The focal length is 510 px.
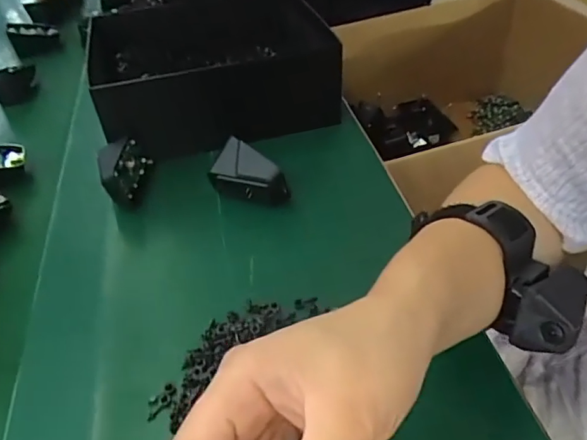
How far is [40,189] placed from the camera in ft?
1.650

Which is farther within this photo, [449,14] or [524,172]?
[449,14]

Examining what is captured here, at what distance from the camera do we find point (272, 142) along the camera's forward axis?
19.94 inches

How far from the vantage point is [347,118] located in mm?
520

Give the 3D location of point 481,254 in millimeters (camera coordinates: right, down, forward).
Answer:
(97, 18, 261)

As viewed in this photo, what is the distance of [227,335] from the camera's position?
329mm

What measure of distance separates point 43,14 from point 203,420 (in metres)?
0.768

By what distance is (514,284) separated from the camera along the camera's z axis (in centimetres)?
27.8

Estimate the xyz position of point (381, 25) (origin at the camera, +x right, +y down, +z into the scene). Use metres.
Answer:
(0.158, -0.348, 0.900)

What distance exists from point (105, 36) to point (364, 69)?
1.737ft

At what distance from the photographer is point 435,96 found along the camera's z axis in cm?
101.9

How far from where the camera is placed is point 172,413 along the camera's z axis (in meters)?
0.295

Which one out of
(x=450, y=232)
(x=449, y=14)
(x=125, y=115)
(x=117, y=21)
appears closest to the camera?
(x=450, y=232)

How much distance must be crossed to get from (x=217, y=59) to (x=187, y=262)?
0.931 feet

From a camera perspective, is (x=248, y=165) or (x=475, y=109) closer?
(x=248, y=165)

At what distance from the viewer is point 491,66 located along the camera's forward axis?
0.998 m

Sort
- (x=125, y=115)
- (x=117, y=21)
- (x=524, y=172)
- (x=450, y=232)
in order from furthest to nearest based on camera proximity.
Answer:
(x=117, y=21)
(x=125, y=115)
(x=524, y=172)
(x=450, y=232)

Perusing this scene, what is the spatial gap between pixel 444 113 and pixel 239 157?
2.294 feet

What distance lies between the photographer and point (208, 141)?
50.3 cm

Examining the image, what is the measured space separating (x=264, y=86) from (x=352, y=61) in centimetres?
49.8

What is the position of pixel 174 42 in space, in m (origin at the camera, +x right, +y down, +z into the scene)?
(-0.140, -0.208, 0.588)

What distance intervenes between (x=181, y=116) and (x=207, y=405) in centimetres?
34.5

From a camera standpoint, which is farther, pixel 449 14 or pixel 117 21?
pixel 449 14
